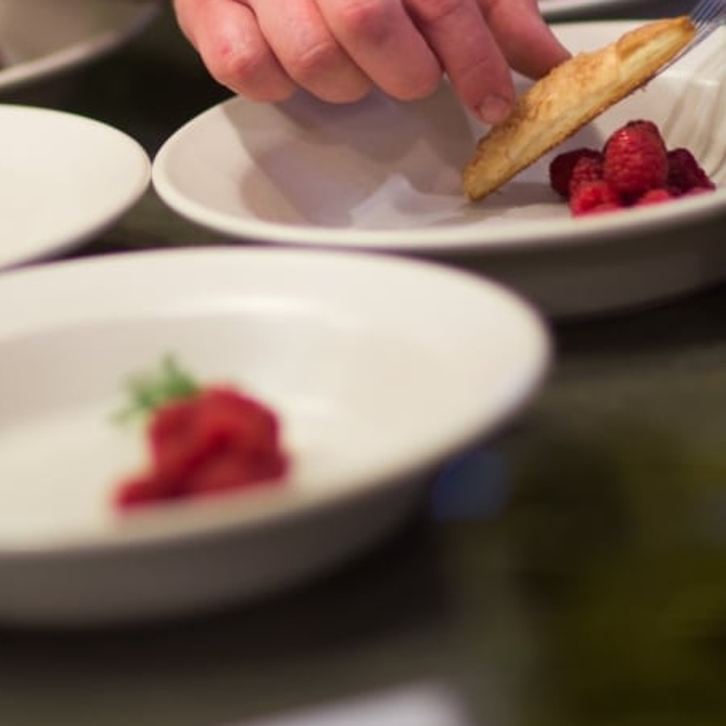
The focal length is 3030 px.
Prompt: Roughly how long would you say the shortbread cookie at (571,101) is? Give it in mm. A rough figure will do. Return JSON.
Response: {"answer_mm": 91}

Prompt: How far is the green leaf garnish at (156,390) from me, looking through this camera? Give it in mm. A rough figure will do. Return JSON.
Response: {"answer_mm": 850}

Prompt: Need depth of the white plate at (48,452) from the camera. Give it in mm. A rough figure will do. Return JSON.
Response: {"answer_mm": 860}

